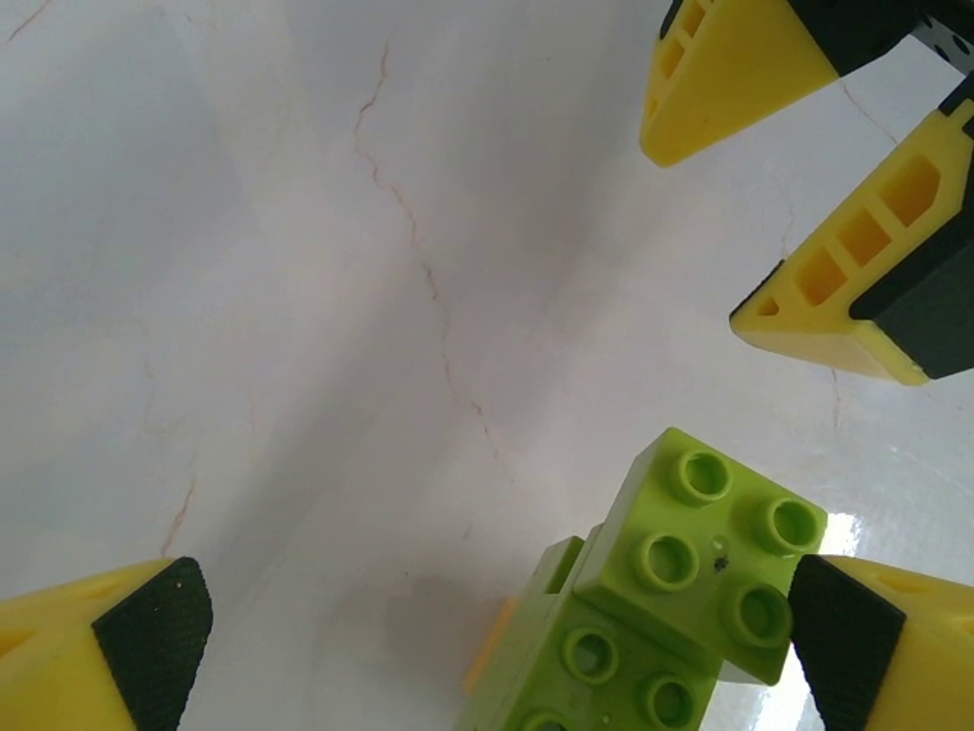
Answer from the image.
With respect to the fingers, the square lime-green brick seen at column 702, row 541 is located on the right.
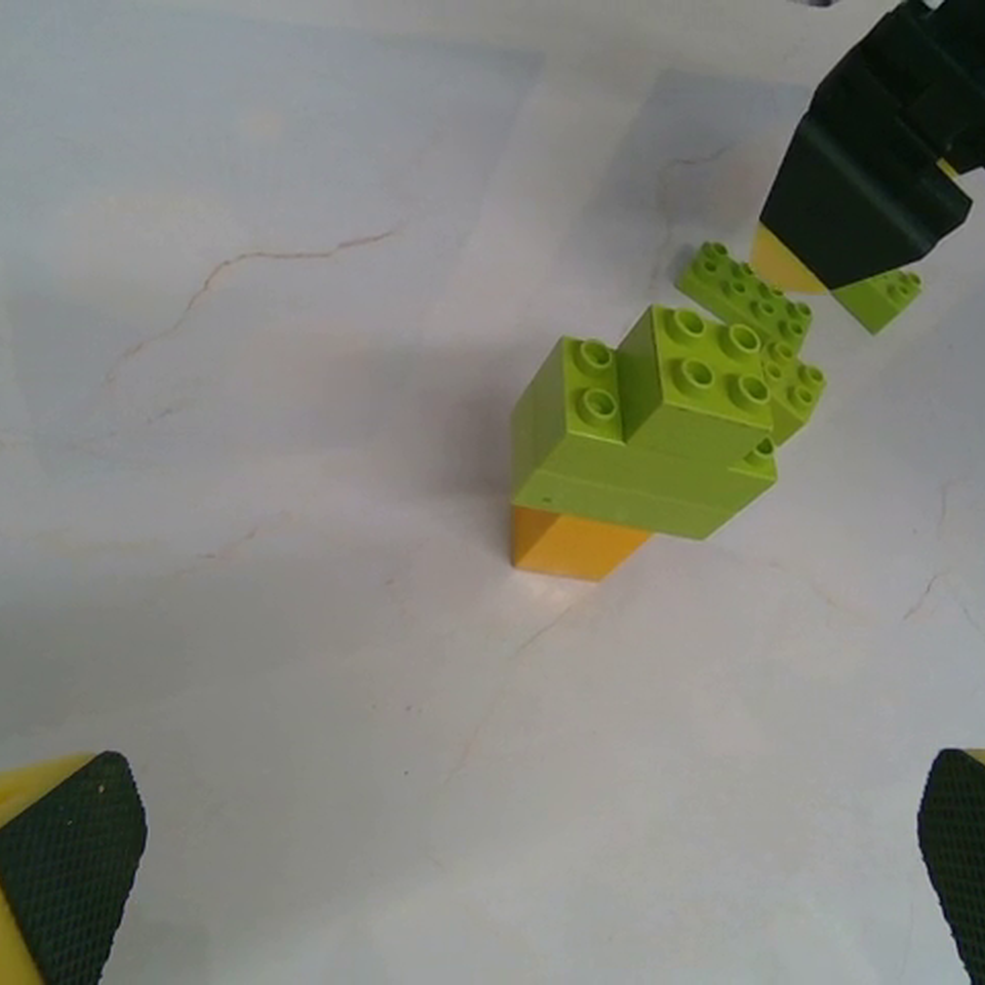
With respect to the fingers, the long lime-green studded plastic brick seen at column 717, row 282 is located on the right.
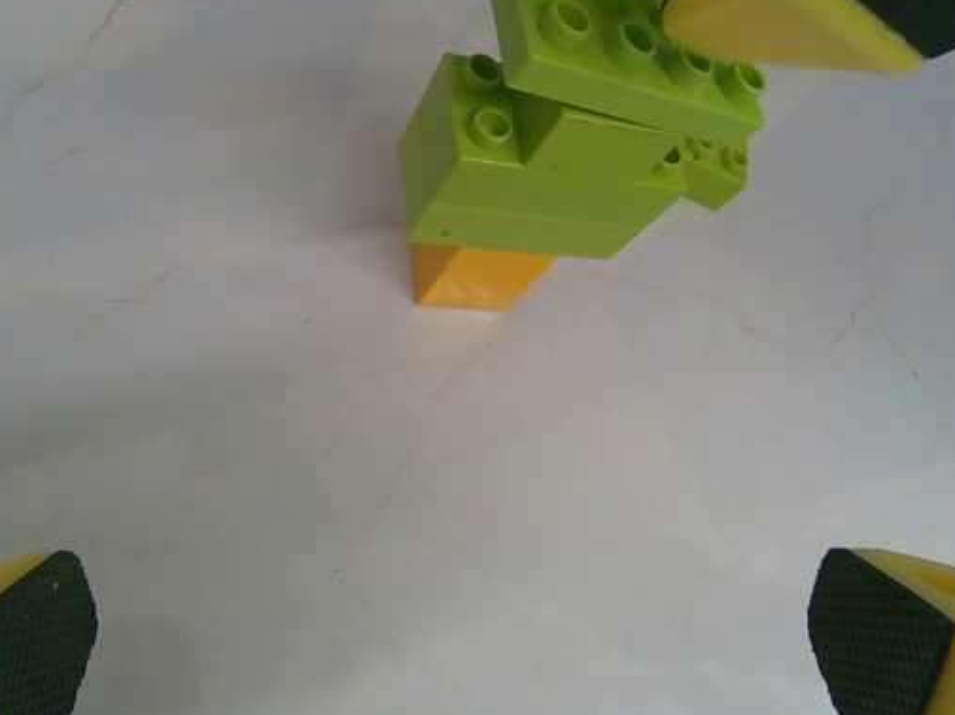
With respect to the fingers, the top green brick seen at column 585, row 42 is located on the right.
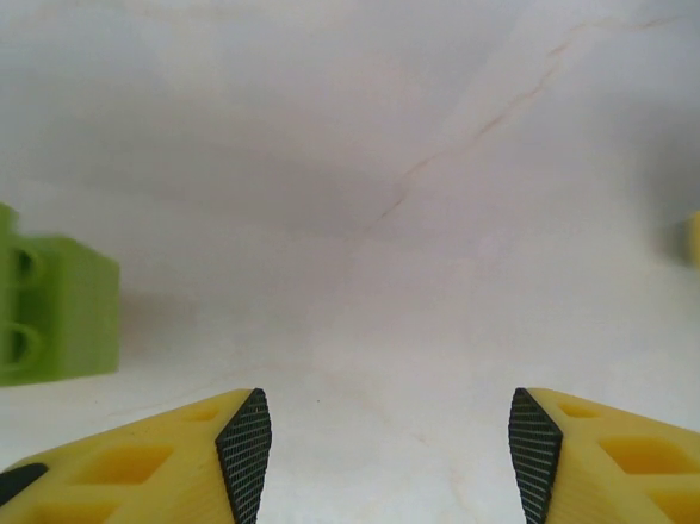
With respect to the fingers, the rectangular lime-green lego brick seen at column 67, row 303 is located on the left.
